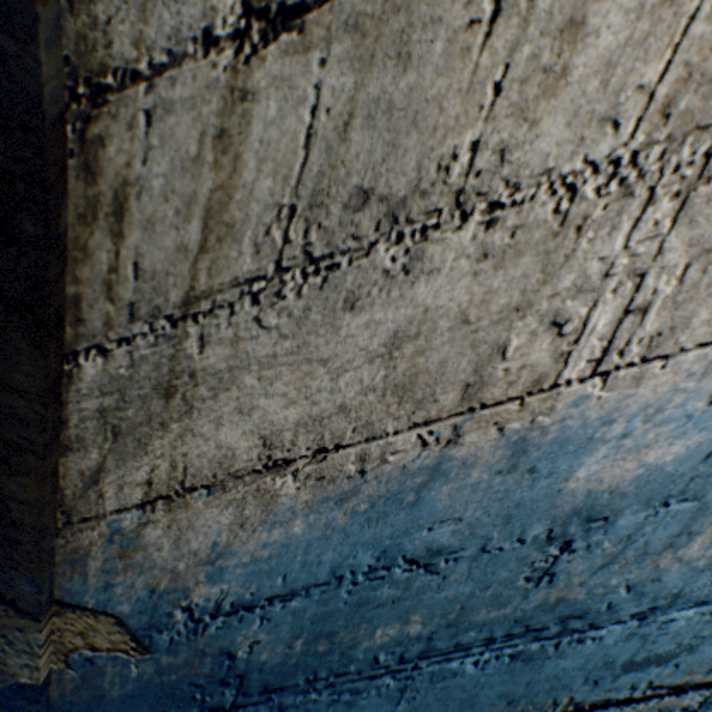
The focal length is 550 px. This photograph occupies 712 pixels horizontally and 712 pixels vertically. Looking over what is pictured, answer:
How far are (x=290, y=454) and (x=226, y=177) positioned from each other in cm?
41

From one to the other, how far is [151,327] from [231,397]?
0.15 m

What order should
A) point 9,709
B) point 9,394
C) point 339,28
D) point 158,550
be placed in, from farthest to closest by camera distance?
1. point 9,709
2. point 158,550
3. point 9,394
4. point 339,28

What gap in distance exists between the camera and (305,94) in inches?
25.4

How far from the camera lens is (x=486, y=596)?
967 millimetres

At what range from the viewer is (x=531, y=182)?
684mm

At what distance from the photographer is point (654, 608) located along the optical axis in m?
0.97

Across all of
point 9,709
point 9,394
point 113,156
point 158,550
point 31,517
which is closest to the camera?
point 113,156

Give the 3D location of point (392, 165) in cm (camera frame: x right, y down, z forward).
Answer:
(4, -23, 68)

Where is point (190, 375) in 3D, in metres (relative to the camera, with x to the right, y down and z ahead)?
(-0.24, 0.03, 0.80)

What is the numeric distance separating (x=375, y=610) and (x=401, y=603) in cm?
5

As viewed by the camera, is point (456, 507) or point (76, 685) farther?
point (76, 685)

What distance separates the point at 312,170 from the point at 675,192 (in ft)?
1.47

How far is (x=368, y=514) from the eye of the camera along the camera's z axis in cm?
90

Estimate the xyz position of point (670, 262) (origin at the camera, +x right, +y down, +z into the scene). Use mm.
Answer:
(412, -120, 718)

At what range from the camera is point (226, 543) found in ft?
3.04

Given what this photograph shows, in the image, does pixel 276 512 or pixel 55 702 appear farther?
pixel 55 702

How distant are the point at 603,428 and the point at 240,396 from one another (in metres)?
0.55

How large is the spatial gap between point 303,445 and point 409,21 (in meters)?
0.56

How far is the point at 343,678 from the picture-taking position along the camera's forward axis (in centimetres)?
107

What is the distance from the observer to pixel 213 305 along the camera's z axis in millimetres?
756

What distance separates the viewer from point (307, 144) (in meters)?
0.67

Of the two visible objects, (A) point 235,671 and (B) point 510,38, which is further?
(A) point 235,671
